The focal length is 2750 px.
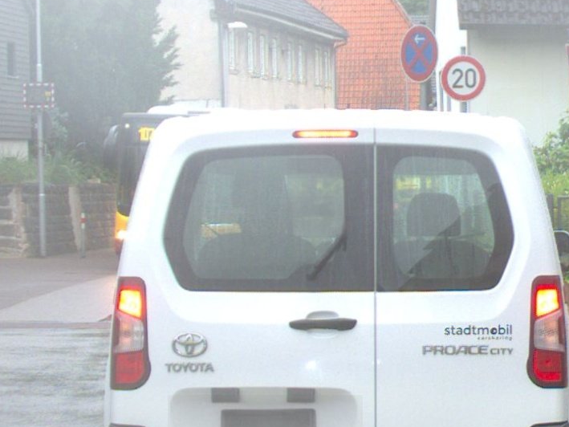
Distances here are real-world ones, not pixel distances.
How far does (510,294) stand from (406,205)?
1.62 feet

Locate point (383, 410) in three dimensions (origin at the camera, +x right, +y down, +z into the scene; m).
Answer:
(0.36, 0.71, 9.97)

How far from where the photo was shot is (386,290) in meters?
9.98

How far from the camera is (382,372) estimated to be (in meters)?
9.96

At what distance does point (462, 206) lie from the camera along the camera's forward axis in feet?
32.9

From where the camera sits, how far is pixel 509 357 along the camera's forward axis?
998 cm

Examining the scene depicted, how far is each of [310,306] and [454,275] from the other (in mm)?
536

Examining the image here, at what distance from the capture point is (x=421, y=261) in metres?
10.0

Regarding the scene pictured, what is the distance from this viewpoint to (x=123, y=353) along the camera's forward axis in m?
10.1

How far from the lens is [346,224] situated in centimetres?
1003

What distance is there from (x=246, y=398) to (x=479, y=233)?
1033 mm

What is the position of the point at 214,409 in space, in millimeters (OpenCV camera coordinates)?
(-252, 709, 10047)

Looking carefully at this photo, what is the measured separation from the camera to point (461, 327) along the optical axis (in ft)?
32.7

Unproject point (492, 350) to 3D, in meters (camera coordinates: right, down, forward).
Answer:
(0.75, 0.49, 9.97)

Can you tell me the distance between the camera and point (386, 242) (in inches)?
394
